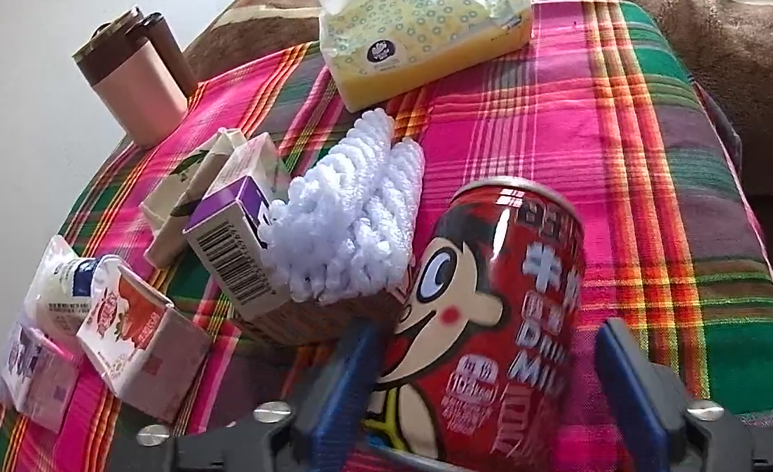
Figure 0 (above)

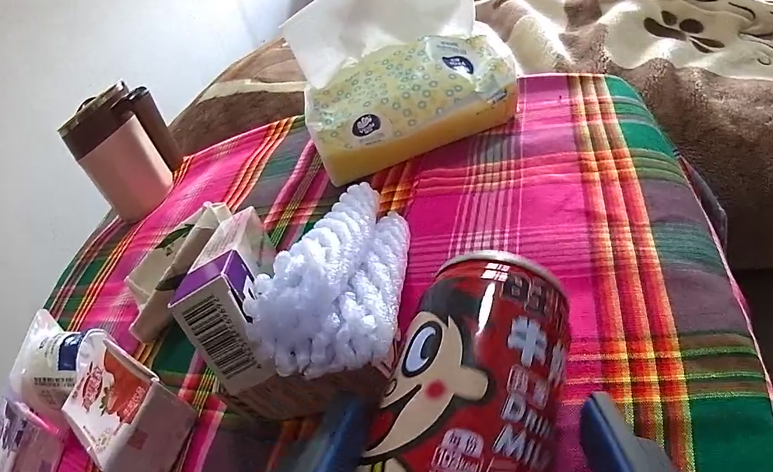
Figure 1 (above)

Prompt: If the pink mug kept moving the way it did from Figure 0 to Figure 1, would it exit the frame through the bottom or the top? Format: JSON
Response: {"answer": "the bottom"}

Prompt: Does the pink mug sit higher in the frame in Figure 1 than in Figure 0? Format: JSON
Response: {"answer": "no"}

